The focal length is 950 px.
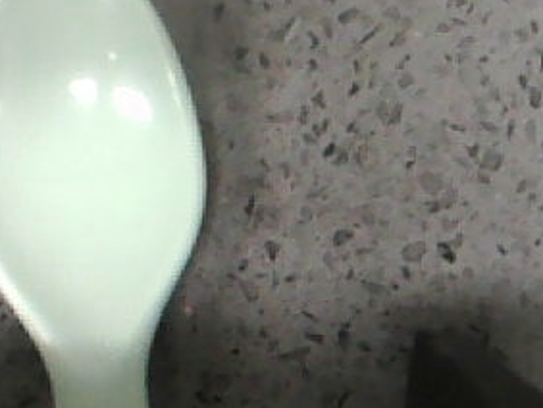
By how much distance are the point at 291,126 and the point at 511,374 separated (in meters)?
0.046

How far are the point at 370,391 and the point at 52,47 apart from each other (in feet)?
0.215

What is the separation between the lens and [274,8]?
14.4 centimetres

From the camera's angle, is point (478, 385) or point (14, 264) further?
point (14, 264)

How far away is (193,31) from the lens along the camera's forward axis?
14.2cm

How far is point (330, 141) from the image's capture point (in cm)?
14.2

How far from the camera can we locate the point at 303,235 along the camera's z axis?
0.140 metres

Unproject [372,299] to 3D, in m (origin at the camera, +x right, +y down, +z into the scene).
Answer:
(0.014, 0.014, 0.139)

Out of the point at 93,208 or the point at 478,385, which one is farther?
the point at 93,208

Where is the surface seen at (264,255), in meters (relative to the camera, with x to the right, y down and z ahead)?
(-0.001, 0.007, 0.139)

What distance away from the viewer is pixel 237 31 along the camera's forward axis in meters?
0.143

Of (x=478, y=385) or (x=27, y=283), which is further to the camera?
(x=27, y=283)

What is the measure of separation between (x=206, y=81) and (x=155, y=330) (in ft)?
0.124

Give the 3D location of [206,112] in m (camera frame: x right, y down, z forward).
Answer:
(-0.010, -0.014, 0.141)

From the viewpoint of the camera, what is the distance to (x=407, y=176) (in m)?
0.141

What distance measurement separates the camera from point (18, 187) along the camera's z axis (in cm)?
12.9

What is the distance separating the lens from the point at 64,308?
127mm

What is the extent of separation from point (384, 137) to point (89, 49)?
0.045m

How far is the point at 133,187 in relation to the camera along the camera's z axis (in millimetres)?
129
